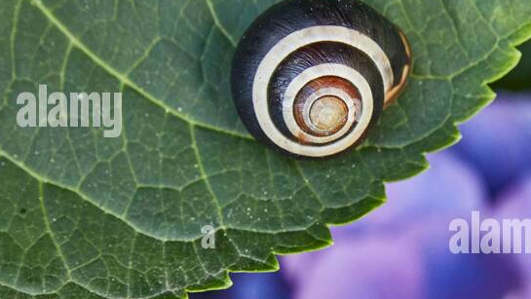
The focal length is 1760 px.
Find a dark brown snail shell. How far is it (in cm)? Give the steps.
Location: (317, 73)
Edges: (239, 113), (399, 32)
Span in the image = √((399 - 239)² + (113 - 32)²) = 179 px
Physical span ≈ 2.2 cm
Depth = focal length × physical span / span in the image = 1760 × 2.2 / 179 = 21.6 cm
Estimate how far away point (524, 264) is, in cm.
27.3
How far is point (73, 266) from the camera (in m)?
0.22
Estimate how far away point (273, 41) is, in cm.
21.5
